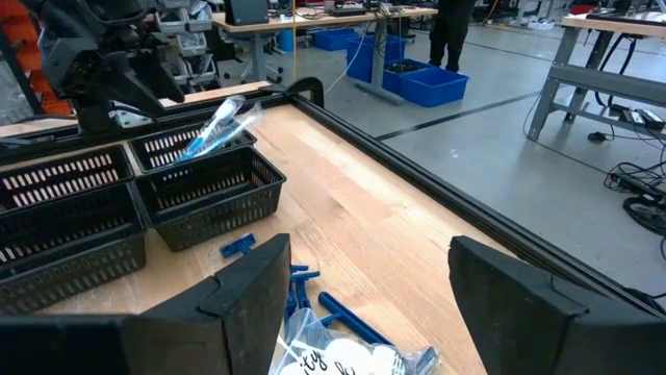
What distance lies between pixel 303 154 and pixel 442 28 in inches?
123.55

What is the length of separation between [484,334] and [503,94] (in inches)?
148.69

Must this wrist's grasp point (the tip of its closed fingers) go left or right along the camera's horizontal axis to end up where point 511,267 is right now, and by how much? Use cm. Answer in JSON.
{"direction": "right", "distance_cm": 3.1}

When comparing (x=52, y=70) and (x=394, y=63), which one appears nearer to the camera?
(x=52, y=70)

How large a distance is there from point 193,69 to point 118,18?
1952mm

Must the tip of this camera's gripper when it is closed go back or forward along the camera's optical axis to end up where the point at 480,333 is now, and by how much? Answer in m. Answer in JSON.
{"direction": "back", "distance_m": 0.024}

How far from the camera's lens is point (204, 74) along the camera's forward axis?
214.3 centimetres

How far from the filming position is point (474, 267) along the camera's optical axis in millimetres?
87

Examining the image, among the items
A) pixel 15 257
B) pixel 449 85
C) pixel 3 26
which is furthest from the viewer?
pixel 449 85

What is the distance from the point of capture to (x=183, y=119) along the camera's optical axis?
632 millimetres

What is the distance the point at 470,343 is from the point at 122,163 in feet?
1.590

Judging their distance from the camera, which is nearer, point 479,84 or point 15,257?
point 15,257

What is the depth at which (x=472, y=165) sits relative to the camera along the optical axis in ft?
7.255

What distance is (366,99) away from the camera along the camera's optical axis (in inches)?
125.27

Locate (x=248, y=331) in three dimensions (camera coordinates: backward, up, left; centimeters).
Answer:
(-6.9, -2.9, 1.8)

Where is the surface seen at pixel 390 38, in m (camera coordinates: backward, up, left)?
(-3.263, 1.474, -0.546)

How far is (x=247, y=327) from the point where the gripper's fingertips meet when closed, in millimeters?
51

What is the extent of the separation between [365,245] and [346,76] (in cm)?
348.2

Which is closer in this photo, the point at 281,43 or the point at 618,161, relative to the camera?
the point at 618,161

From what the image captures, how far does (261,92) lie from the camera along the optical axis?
0.757 metres

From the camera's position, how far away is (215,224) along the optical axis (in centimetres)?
37.6

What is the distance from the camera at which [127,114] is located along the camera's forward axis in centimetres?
62.0

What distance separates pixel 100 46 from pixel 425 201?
43.0 cm

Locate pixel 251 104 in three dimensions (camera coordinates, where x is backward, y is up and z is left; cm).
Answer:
(-70.4, 17.7, 17.6)

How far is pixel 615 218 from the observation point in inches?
70.13

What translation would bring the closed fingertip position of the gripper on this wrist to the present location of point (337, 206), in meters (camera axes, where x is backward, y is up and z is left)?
(-0.332, -0.005, 0.007)

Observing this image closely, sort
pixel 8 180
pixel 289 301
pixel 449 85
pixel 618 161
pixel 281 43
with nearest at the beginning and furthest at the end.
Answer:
pixel 289 301, pixel 8 180, pixel 618 161, pixel 449 85, pixel 281 43
